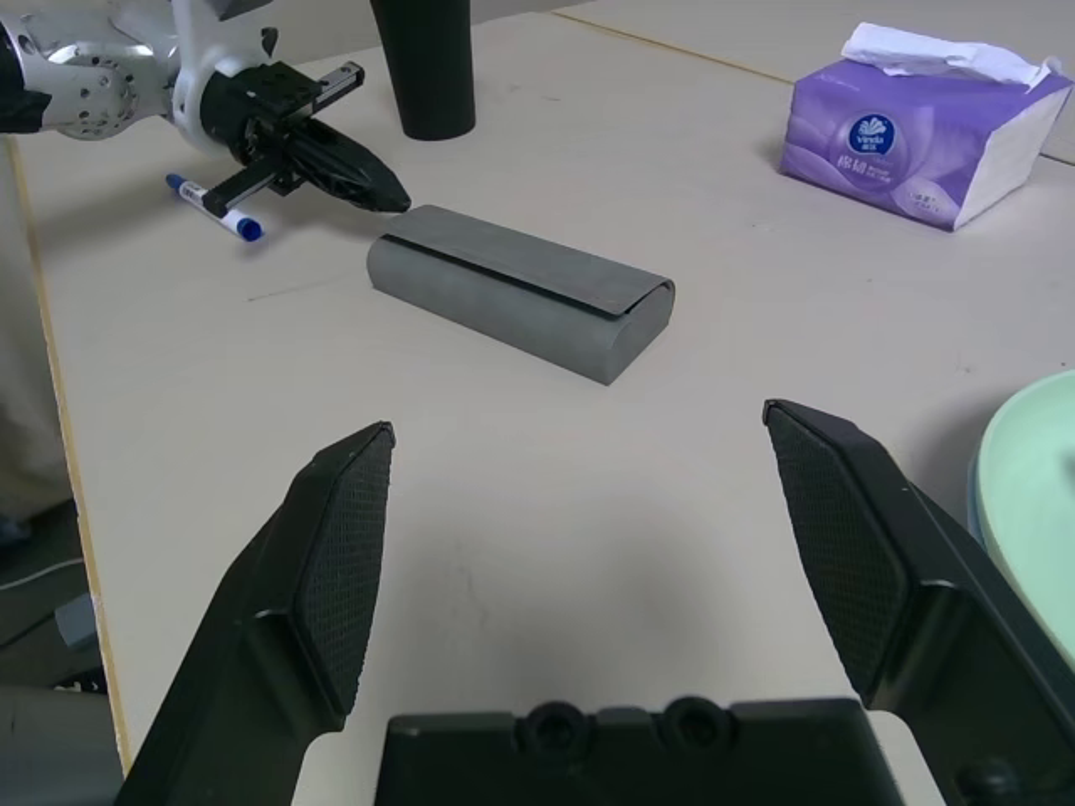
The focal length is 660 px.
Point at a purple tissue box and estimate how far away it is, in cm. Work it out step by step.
Pixel: (924, 128)
Opposite edges: (800, 80), (1034, 159)
Size in pixels = √((1034 - 800)² + (159 - 80)²) = 247 px
True size ≈ 14.5 cm
Depth = focal length · true size / size in pixels = 660 · 14.5 / 247 = 38.7 cm
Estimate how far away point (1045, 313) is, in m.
0.32
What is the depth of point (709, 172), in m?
0.46
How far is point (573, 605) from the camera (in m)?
0.22
